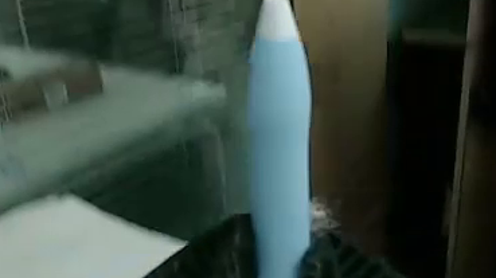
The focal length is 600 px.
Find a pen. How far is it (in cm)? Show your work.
Position in the image: (278, 164)
Edge pixels: (254, 233), (309, 233)
Span in the image = 309 − 254 = 55 px
Physical span ≈ 1.2 cm
Distance from the camera = focal length × physical span ÷ span in the image = 600 × 1.2 ÷ 55 = 13.1 cm
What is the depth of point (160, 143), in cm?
101.0
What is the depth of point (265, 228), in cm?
12.6
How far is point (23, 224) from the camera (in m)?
0.711
